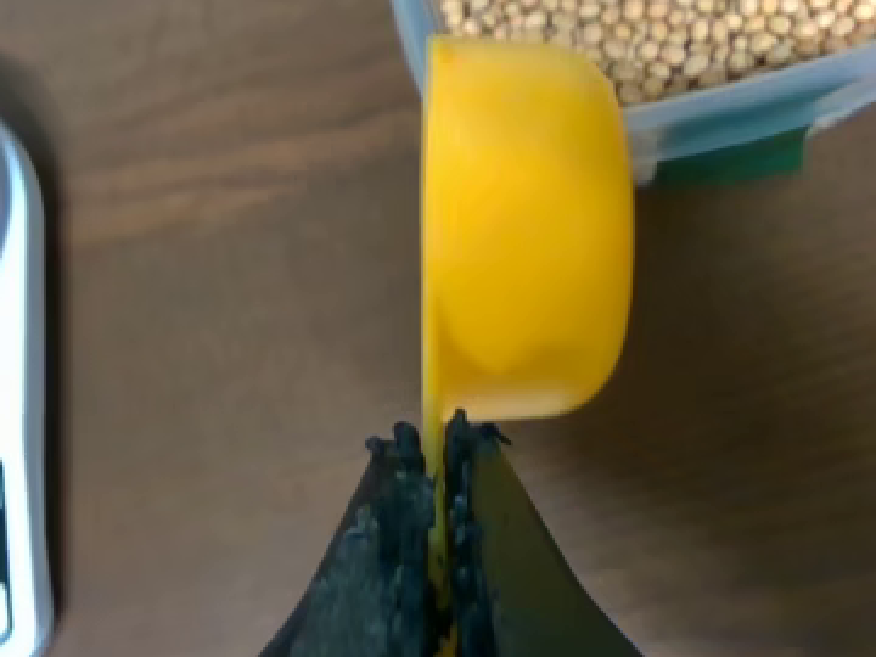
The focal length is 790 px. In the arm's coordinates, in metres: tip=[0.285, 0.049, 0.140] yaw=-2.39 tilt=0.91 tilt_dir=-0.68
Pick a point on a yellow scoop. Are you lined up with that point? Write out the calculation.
Yellow scoop: at (529, 188)
Where the gripper would land if lowered straight down: (506, 578)
Error right in the image ≈ 0.016 m
Error up in the image ≈ 0.041 m
Image right, in the arm's axes = (cos(yaw), sin(yaw)) = (cos(-2.39), sin(-2.39)) = (-0.731, -0.683)
Image up, in the arm's axes = (-sin(yaw), cos(yaw)) = (0.683, -0.731)
Move = error right × image right + error up × image up = 0.016 × (-0.731, -0.683) + 0.041 × (0.683, -0.731) = (0.016, -0.041) m
Target = tip + move = (0.285, 0.049) + (0.016, -0.041) = (0.301, 0.008) m
Length of the move = √(0.016² + (-0.041)²) = 0.044 m
Lined up (within 0.02 m)? 0.044 ≥ 0.02, so no
